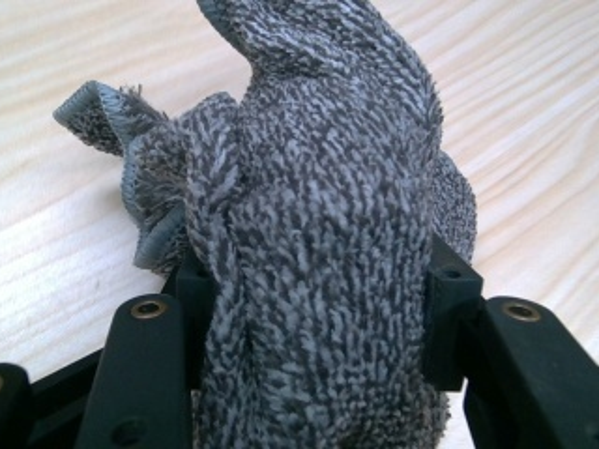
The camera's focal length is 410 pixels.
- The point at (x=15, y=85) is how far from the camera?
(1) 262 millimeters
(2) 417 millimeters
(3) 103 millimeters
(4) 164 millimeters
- 4
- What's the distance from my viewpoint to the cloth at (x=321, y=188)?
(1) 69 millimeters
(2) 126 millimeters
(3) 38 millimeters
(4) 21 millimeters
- 1
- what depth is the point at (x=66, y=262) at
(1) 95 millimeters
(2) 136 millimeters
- 2
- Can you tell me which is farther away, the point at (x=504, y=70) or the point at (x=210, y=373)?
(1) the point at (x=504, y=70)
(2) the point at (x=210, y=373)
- 1
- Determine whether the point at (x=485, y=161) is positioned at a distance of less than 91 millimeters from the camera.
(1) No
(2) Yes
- 1
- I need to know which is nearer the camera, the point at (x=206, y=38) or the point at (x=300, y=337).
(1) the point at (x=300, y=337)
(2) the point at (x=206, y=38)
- 1
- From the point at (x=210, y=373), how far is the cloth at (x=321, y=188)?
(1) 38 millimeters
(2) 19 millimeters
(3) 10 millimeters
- 1
